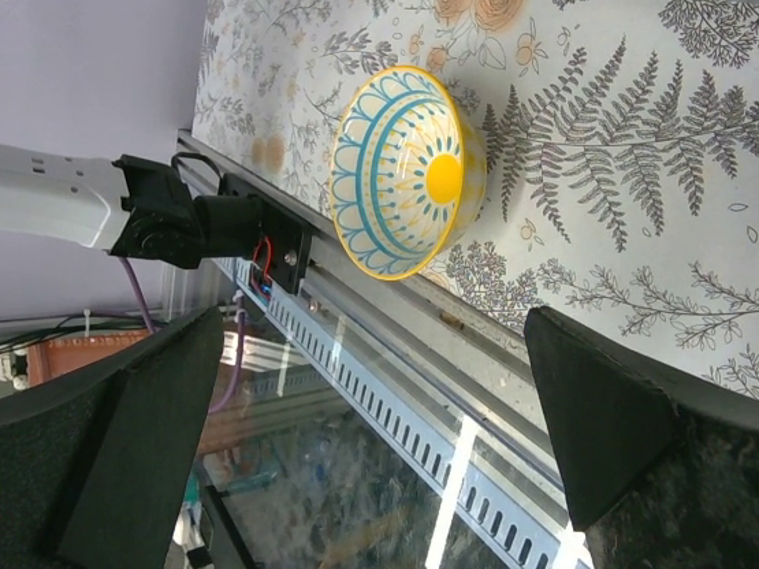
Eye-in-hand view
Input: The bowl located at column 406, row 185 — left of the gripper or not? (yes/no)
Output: no
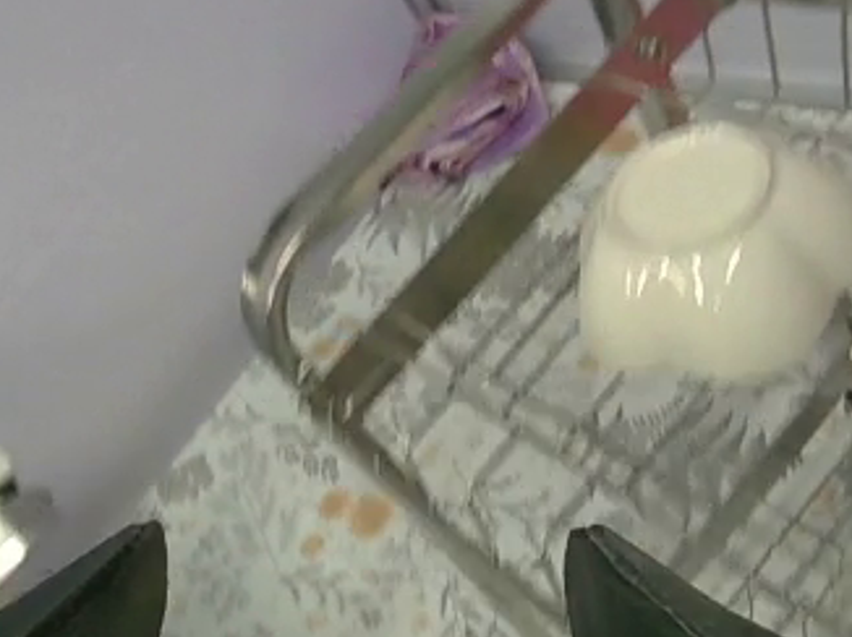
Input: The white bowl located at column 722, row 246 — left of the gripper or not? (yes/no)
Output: no
